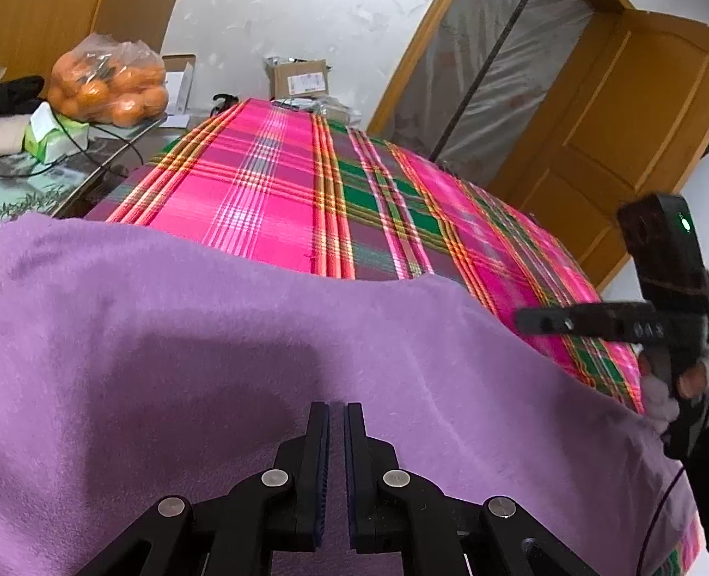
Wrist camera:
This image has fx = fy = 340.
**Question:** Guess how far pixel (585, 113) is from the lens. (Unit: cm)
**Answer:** 114.9 cm

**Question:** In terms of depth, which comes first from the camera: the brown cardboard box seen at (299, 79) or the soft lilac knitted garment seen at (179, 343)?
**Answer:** the soft lilac knitted garment

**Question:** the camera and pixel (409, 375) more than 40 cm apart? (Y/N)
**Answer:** N

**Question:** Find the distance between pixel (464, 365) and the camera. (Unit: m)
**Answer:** 0.190 m

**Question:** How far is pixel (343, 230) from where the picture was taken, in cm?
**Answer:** 27.4 cm

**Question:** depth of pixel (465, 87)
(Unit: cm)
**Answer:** 147.8 cm

